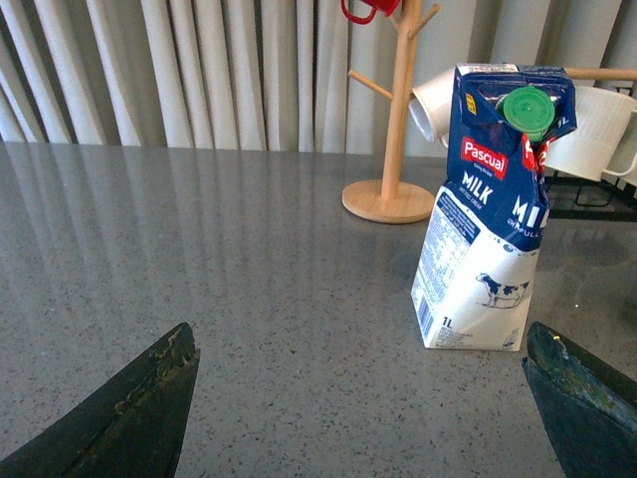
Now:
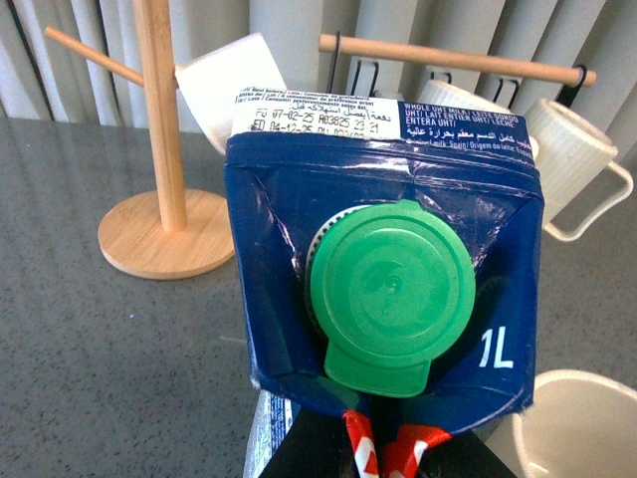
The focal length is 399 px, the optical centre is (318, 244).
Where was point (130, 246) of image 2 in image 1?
[368, 206]
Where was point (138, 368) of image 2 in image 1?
[405, 260]
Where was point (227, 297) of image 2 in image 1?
hidden
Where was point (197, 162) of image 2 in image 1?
[377, 168]
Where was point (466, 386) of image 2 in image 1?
on the gripper
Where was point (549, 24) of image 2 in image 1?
out of view
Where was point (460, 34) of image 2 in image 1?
[574, 59]
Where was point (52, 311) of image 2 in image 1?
[338, 236]
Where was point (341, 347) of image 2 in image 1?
moved
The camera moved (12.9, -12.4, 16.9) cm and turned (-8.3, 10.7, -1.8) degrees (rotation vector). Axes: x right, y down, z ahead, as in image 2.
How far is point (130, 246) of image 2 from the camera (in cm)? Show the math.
Match in image 1: (368, 206)
Lens distortion: small
Without the rotation = (368, 206) rotated by (8.3, -10.7, 1.8) degrees = (295, 147)
Disparity in x = 295 - 130 = 165 px
Pixels from centre = 295 - 318 = -23 px
Depth = (focal length * move right - pixels from centre * move ahead) / disparity = (399 * 12.9 - (-23) * 16.9) / 165 = (5147.1 - (-388.7)) / 165 = 5535.8 / 165 = 33.6 cm
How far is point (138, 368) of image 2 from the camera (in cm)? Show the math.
Match in image 1: (405, 260)
Lens distortion: small
Without the rotation = (405, 260) rotated by (8.3, -10.7, 1.8) degrees = (330, 204)
Disparity in x = 330 - 138 = 192 px
Pixels from centre = 330 - 318 = 12 px
Depth = (focal length * move right - pixels from centre * move ahead) / disparity = (399 * 12.9 - 12 * 16.9) / 192 = (5147.1 - 202.8) / 192 = 4944.3 / 192 = 25.8 cm
